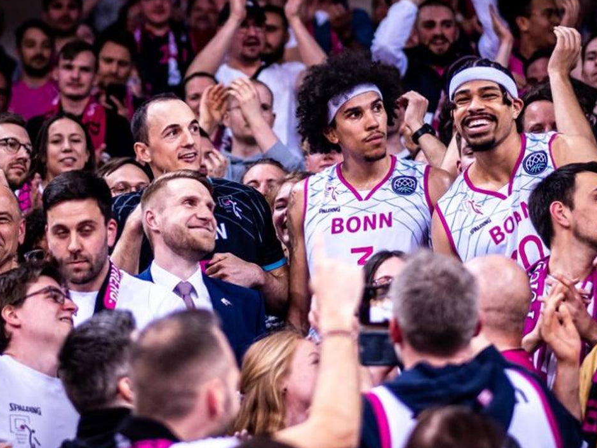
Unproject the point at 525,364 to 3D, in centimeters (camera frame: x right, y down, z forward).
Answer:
(86, 53, 503)

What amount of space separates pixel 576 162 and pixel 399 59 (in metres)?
3.37

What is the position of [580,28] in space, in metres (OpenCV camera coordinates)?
(2.37, -1.64, 11.12)

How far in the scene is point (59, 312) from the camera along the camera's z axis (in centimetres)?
578

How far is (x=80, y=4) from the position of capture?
1189 cm

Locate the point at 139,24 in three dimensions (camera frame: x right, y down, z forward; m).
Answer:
(-1.41, -1.77, 11.76)

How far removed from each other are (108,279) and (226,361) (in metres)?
2.70

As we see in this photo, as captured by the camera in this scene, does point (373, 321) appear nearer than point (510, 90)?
Yes

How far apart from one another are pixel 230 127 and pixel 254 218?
87.7 inches

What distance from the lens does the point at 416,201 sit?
7242 millimetres

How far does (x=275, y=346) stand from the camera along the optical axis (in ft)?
18.4

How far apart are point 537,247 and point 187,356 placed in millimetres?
3224

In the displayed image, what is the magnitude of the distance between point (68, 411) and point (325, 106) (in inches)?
113

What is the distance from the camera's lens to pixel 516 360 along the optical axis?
4998 mm

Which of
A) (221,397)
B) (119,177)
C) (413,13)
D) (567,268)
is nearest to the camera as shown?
(221,397)

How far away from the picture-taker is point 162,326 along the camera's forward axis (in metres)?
4.04

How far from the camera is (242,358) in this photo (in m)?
5.87

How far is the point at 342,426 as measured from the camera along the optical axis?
3.87 metres

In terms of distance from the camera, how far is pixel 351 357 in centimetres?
399

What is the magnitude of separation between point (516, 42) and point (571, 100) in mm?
3260

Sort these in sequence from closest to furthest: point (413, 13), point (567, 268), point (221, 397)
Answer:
point (221, 397) < point (567, 268) < point (413, 13)

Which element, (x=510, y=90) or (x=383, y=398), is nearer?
(x=383, y=398)

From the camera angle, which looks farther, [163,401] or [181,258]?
[181,258]
